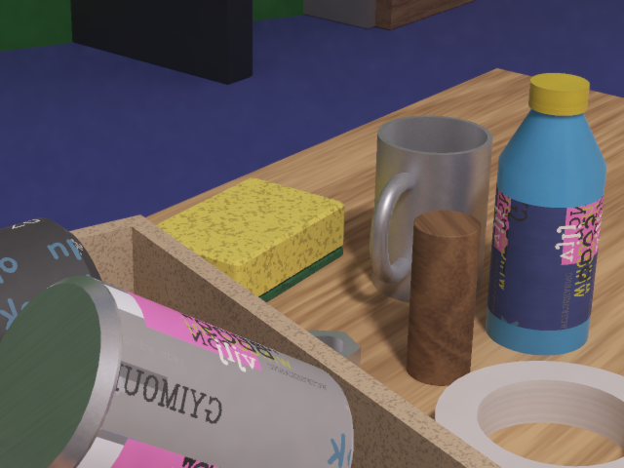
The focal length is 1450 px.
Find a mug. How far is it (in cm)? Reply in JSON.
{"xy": [424, 189], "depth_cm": 79.9}
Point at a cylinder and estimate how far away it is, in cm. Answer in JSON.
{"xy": [443, 296], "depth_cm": 72.1}
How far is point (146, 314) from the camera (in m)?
0.460
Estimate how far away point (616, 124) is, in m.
1.118
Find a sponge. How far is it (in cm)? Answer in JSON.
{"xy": [262, 234], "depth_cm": 82.5}
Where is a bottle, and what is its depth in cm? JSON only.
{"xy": [547, 223], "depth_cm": 74.4}
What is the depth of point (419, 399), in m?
0.730
